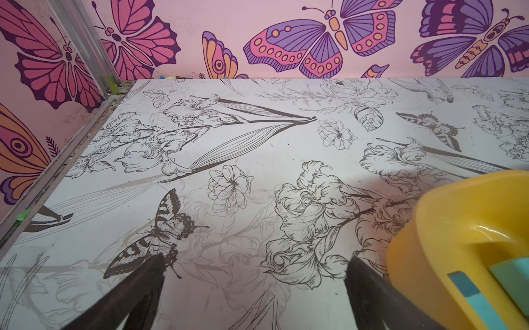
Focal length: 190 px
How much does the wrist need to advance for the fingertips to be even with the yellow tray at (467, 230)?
The yellow tray at (467, 230) is 0.072 m ahead.

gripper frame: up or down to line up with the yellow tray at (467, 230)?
Move the gripper down.

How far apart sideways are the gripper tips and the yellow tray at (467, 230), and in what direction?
Probably 0.206 m to the right.

